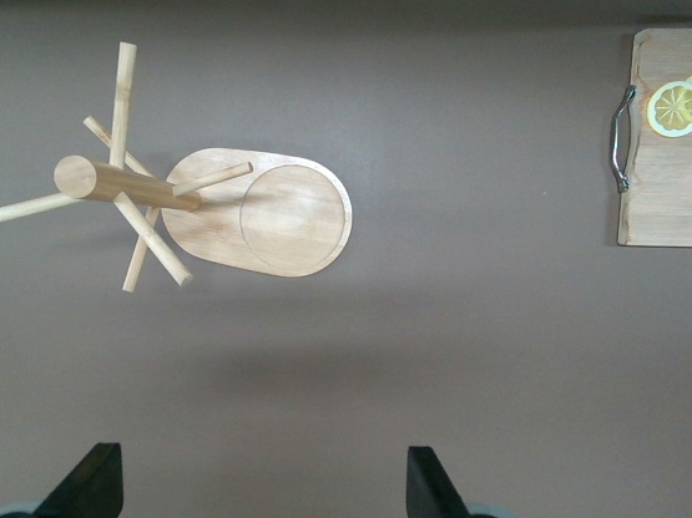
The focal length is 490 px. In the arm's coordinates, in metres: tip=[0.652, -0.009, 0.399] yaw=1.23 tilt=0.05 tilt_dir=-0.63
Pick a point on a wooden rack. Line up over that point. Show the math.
Wooden rack: pixel (130, 186)
Spot straight below the gripper: (292, 279)
Gap right in the image: about -0.100 m
Gap up in the image: about 0.099 m
Image right, in the arm's axes = (cos(yaw), sin(yaw)) = (cos(1.23), sin(1.23)) = (0.334, 0.942)
Image up, in the arm's axes = (-sin(yaw), cos(yaw)) = (-0.942, 0.334)
Move = gap right * image right + gap up * image up = -0.100 * (0.334, 0.942) + 0.099 * (-0.942, 0.334) = (-0.127, -0.061) m
Target = tip + move = (0.652, -0.009) + (-0.127, -0.061) = (0.525, -0.070) m
Distance to move = sqrt((-0.127)^2 + (-0.061)^2) = 0.141 m
Lined up before moving (within 0.02 m)? 0.141 >= 0.02, so no
